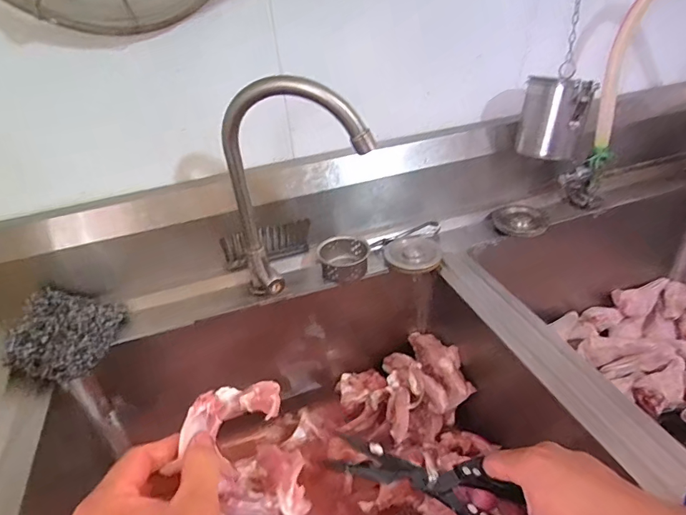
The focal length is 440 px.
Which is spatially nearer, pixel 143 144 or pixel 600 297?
pixel 143 144

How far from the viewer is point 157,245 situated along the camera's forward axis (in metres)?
0.644

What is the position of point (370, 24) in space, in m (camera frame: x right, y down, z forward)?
(0.055, -0.468, 0.888)

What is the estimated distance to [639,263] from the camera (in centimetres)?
95.9

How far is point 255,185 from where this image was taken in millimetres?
633

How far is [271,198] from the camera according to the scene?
64.3 centimetres

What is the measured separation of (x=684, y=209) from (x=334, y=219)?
0.675 meters

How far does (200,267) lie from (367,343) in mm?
295

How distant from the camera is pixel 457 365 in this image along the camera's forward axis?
0.637m

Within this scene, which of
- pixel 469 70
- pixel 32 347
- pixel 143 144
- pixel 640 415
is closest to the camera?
pixel 640 415

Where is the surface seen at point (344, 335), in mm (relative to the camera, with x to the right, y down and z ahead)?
(3, 129, 737)

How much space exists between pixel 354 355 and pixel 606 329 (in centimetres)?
47.5

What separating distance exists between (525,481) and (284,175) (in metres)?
0.472

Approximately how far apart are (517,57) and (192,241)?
1.881 ft

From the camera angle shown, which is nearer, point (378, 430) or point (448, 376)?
point (448, 376)

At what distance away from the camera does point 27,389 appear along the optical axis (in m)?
0.509

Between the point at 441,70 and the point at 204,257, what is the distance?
544mm

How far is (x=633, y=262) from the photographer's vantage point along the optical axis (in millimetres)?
961

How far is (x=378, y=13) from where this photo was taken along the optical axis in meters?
0.866

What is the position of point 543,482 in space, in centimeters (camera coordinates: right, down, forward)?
(14.5, 16.2, 31.9)

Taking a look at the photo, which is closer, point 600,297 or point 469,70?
point 469,70

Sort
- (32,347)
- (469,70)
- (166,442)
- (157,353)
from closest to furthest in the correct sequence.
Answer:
(166,442) → (32,347) → (157,353) → (469,70)

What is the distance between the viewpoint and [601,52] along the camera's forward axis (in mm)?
686
